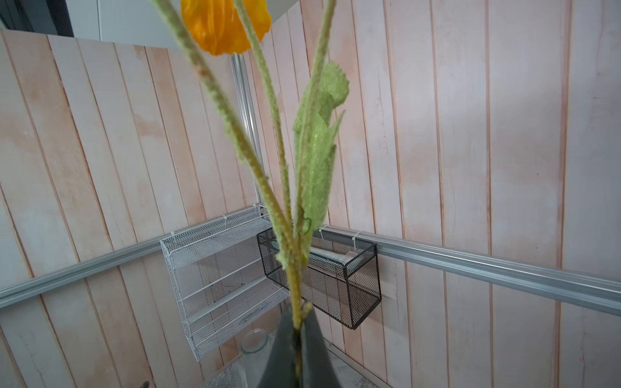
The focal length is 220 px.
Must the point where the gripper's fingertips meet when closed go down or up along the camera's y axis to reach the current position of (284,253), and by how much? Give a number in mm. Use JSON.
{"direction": "up", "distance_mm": 28}

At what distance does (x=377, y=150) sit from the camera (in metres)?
0.479

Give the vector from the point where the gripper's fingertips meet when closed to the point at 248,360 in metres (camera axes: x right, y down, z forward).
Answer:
(-0.103, 0.309, 0.392)

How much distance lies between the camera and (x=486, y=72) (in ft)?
1.068

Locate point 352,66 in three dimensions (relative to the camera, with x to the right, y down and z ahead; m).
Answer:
(0.128, -0.257, 0.481)

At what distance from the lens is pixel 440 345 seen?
45.7cm

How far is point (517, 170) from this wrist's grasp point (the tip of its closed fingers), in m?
0.411

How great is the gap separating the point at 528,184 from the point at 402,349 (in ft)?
1.430

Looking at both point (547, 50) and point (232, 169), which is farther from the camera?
point (232, 169)

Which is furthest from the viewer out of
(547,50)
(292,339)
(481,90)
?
(481,90)

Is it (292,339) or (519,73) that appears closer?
(292,339)

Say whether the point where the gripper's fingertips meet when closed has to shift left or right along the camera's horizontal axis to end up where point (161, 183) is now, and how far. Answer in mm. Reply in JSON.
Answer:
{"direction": "left", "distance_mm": 388}

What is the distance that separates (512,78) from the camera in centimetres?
30.7

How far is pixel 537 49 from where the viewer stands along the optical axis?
285 mm

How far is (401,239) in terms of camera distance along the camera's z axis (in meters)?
0.454

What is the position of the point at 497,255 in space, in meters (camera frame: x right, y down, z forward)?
(0.338, 0.103, 0.359)

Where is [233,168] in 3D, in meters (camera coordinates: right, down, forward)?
(-0.220, -0.070, 0.766)

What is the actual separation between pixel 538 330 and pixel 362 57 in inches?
21.36

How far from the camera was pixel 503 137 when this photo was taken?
326mm

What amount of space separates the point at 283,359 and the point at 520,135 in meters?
0.431

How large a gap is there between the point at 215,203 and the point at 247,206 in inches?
4.55

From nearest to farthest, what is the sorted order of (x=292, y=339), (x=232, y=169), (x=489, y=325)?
(x=292, y=339) < (x=489, y=325) < (x=232, y=169)

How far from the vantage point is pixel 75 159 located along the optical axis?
1.706 ft

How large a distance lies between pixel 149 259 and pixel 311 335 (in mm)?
695

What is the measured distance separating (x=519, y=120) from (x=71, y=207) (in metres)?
0.889

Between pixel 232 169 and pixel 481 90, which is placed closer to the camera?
pixel 481 90

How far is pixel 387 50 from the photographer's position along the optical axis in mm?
421
